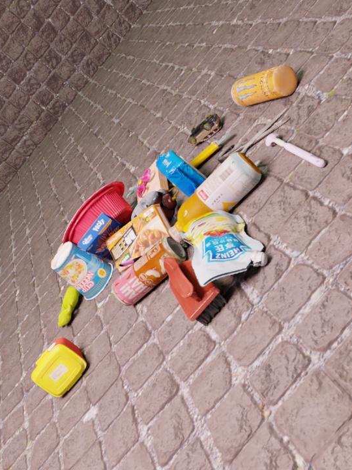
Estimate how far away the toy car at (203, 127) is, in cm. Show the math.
Edges: (190, 144), (220, 116)
Actual size ≈ 9.0 cm
Size in the image = √((220 - 190)² + (144 - 116)²) = 41 px
Focal length ≈ 600 px
Distance = focal length · actual size / size in the image = 600 · 9.0 / 41 = 131.7 cm
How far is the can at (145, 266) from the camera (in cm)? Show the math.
Edges: (115, 296), (177, 242)
Actual size ≈ 15.1 cm
Size in the image = √((177 - 115)² + (296 - 242)²) = 82 px
Distance = focal length · actual size / size in the image = 600 · 15.1 / 82 = 110.5 cm
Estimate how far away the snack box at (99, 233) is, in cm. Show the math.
Edges: (110, 216), (89, 253)
Actual size ≈ 8.9 cm
Size in the image = √((110 - 89)² + (253 - 216)²) = 43 px
Distance = focal length · actual size / size in the image = 600 · 8.9 / 43 = 124.2 cm
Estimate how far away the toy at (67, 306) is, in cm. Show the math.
Edges: (75, 289), (59, 327)
Actual size ≈ 9.2 cm
Size in the image = √((75 - 59)² + (327 - 289)²) = 41 px
Distance = focal length · actual size / size in the image = 600 · 9.2 / 41 = 134.6 cm
